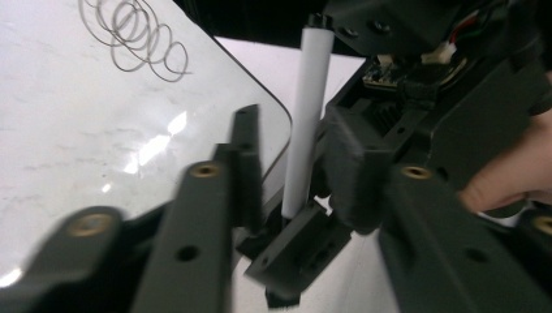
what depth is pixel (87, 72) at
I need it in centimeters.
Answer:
It's roughly 19.5 centimeters from the lens.
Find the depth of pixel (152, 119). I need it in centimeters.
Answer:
The camera is 20.7 centimeters from pixel (152, 119).
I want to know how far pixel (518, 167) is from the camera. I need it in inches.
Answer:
It's roughly 4.5 inches from the lens.
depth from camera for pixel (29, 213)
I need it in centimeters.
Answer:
Roughly 15.4 centimeters from the viewpoint.
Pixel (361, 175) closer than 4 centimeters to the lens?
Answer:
Nope
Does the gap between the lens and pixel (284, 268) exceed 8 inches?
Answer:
Nope
